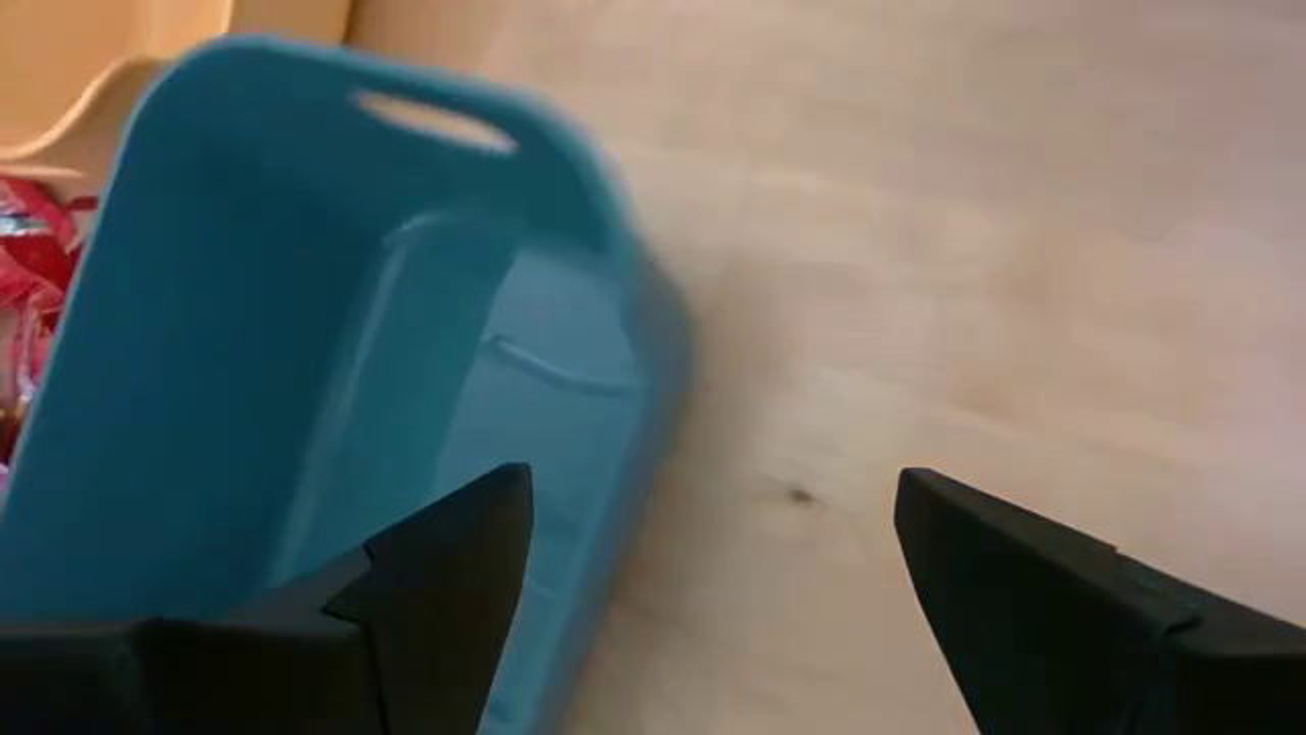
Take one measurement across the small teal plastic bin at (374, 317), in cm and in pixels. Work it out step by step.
Actual span ~ 14.8 cm
Opposite edges: (67, 307), (657, 455)
Span in the image = sqrt((657 - 67)**2 + (455 - 307)**2) = 608 px
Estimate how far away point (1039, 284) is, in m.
0.156
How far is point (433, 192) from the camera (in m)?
0.196
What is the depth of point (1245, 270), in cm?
14.2
